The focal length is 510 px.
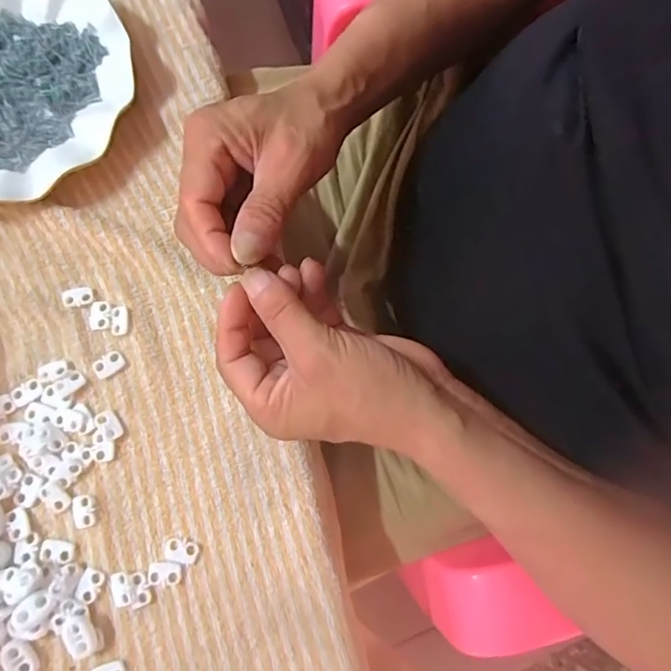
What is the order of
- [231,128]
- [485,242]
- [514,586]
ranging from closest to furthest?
[231,128]
[514,586]
[485,242]

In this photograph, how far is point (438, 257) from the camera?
376 millimetres

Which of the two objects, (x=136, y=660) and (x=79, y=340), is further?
(x=79, y=340)

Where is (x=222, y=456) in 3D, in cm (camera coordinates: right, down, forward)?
(-6.9, 7.3, 31.1)

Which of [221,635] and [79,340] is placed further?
[79,340]

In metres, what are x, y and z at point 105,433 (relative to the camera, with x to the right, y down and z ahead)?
(-0.138, 0.059, 0.309)

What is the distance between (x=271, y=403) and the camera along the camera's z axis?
0.868 feet

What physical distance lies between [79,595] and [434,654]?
24.30 inches

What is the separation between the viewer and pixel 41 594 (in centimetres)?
28.4

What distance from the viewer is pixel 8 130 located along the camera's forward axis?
1.139ft

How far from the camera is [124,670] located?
11.18 inches

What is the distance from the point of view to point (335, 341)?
9.67 inches

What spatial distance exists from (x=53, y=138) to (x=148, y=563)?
0.284 m

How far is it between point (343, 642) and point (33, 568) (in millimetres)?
178

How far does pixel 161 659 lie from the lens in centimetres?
28.7

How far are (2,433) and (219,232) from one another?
0.605 feet

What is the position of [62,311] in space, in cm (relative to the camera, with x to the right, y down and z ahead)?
(-17.3, -1.5, 32.5)

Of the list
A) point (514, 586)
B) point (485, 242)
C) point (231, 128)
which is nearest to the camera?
point (231, 128)

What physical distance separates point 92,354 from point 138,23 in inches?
9.83

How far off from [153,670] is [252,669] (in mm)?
55

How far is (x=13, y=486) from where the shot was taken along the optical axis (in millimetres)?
301

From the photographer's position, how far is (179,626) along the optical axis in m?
0.290

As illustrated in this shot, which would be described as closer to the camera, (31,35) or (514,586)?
(514,586)
